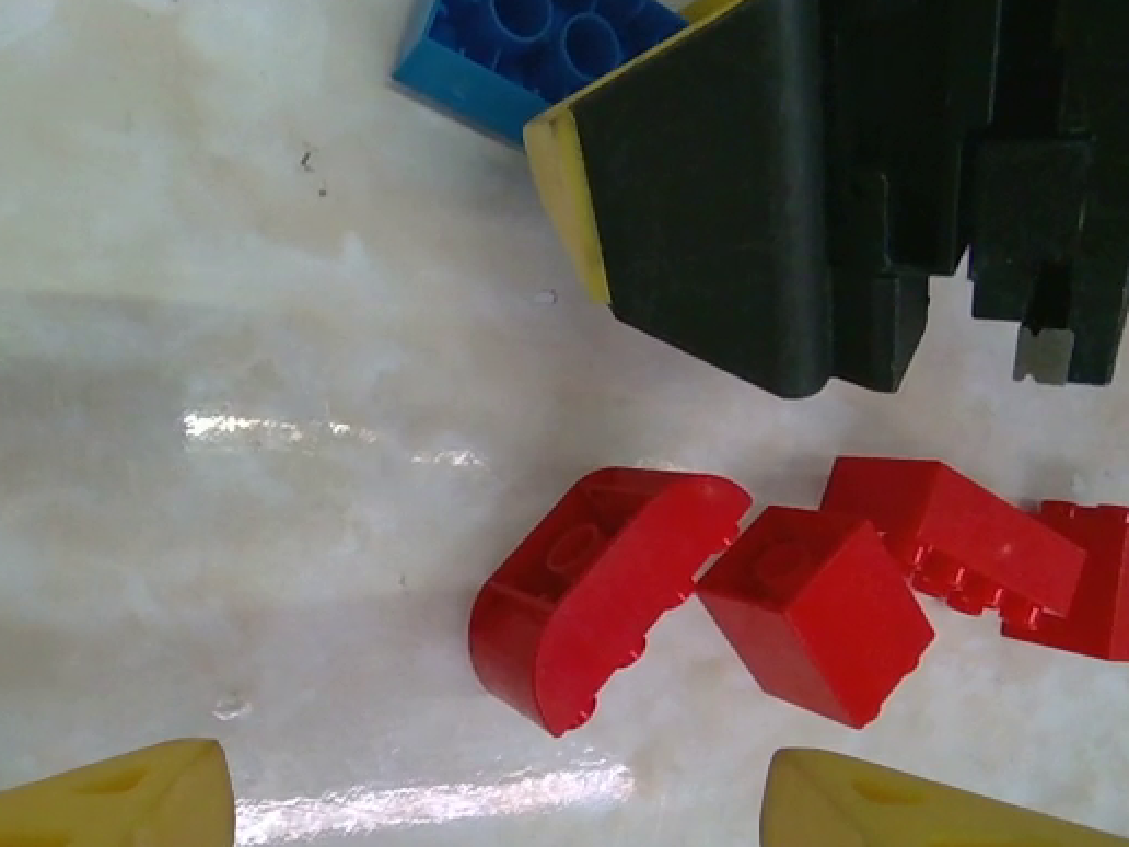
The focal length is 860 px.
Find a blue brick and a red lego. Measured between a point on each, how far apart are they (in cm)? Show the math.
Blue brick: pixel (517, 22), depth: about 16.6 cm
Red lego: pixel (565, 613), depth: about 16.1 cm
Difference in the image plane: about 11.4 cm
Depth difference = 16.6 - 16.1 = 0.5 cm
Distance = sqrt(difference in the image plane^2 + depth difference^2) = sqrt(11.4^2 + 0.5^2) = 11.4 cm
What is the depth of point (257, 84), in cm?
16.4
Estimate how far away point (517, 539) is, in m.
0.192
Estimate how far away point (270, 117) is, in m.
0.165
